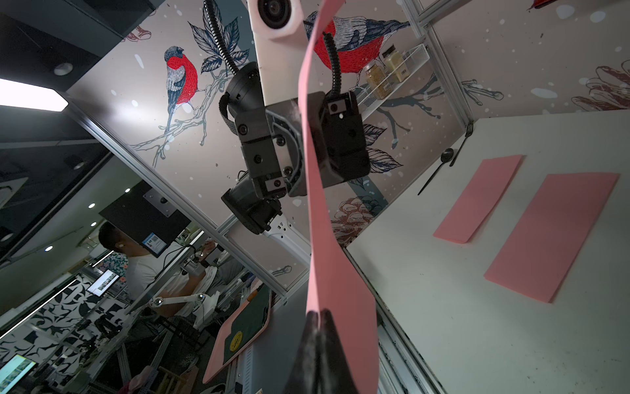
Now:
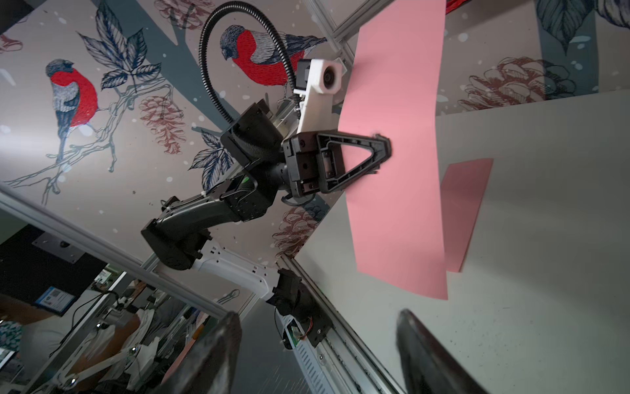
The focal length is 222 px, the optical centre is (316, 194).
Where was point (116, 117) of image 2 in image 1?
[210, 97]
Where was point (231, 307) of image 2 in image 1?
[283, 281]
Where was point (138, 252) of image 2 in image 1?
[215, 217]
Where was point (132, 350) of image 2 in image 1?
[200, 296]
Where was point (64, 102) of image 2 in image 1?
[174, 83]
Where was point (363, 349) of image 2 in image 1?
[414, 354]
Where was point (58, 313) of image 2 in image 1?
[155, 254]
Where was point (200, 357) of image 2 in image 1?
on the gripper
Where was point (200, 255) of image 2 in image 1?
[268, 228]
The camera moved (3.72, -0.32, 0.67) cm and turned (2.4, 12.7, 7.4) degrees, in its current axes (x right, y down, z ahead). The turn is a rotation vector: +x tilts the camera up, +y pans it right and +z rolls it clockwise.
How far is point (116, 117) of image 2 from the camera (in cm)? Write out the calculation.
Same point in image 1: (210, 97)
Lens distortion: small, but non-square pixels can throw off triangulation
Depth ≈ 63.9 cm
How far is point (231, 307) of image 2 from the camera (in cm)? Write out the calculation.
Same point in image 1: (283, 281)
Lens distortion: small, but non-square pixels can throw off triangulation
Depth ≈ 84.3 cm
